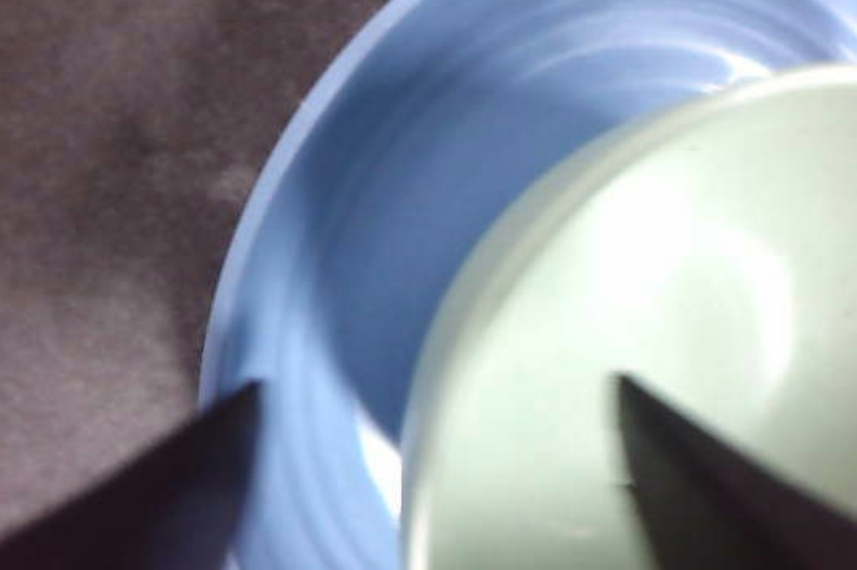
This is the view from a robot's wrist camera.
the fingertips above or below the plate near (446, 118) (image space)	below
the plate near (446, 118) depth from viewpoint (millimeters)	145
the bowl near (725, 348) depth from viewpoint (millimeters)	170
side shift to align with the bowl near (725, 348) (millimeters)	right: 64
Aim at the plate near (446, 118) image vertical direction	up
